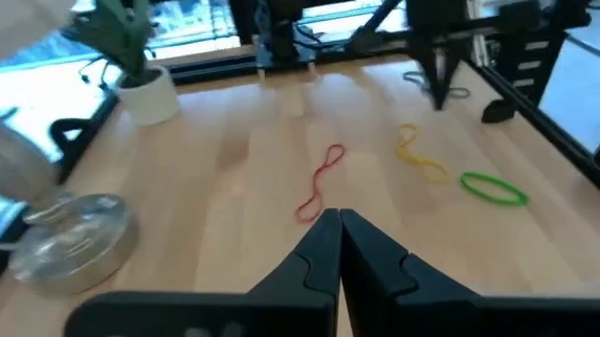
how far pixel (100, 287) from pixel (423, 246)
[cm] 35.5 cm
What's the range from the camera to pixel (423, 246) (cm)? 35.9 cm
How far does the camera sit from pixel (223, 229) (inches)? 16.2 in
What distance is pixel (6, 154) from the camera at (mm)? 303 mm
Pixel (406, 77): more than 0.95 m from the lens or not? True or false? False
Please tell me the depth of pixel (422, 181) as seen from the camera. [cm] 43.1 cm
